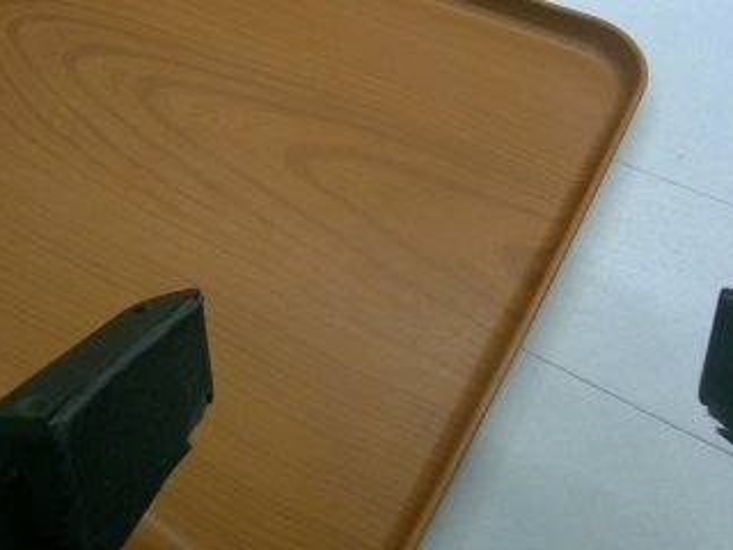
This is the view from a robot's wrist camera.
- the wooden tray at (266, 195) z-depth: 20.9 cm.
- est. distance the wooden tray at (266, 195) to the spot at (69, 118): 10.7 cm.
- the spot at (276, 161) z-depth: 21.6 cm.
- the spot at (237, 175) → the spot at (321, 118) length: 4.5 cm.
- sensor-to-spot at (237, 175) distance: 21.5 cm.
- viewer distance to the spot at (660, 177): 19.6 cm.
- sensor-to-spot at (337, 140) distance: 21.8 cm.
